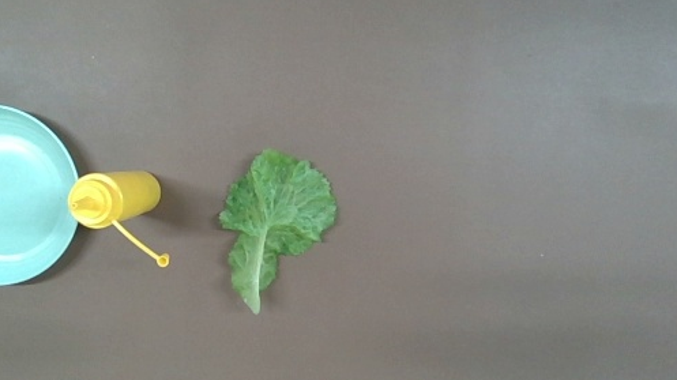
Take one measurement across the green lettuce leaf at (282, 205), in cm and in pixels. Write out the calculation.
Actual size ≈ 13.8 cm
Edge pixels: (231, 265), (313, 169)
Size in the image = √((313 − 231)² + (265 − 169)²) = 126 px
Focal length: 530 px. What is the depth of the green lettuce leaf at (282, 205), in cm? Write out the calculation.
Distance = focal length × actual size / size in the image = 530 × 13.8 / 126 = 58.0 cm
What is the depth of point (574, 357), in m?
0.60
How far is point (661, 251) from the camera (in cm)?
58.3
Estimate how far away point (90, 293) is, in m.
0.60
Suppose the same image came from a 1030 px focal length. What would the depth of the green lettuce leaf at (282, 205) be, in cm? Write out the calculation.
Distance = focal length × actual size / size in the image = 1030 × 13.8 / 126 = 112.8 cm
